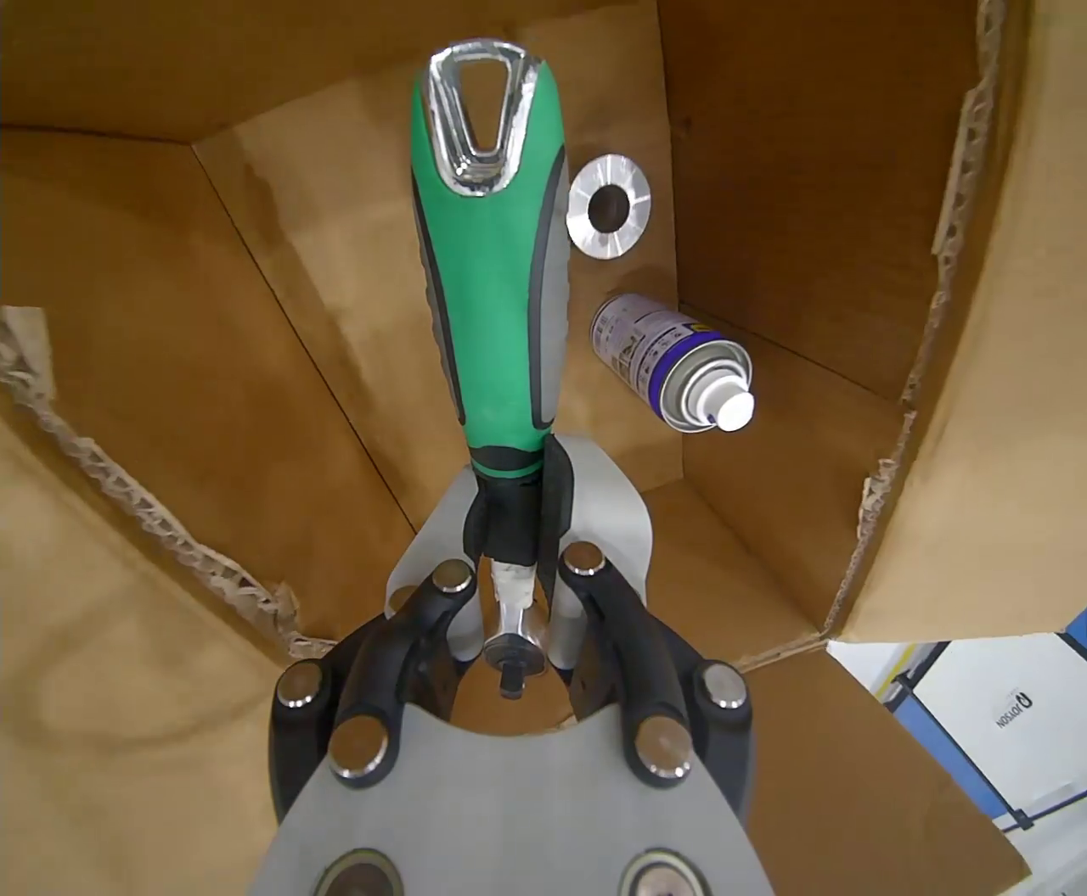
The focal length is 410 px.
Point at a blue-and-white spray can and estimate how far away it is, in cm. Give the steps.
Location: (671, 362)
Edge pixels: (651, 408), (696, 321)
Apparent span = sqrt((696 - 651)^2 + (408 - 321)^2) = 98 px
Actual span ≈ 4.5 cm
Distance from the camera = focal length * actual span / apparent span = 410 * 4.5 / 98 = 18.8 cm
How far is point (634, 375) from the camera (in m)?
0.20
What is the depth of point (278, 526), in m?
0.16
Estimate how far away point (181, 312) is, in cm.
13.8
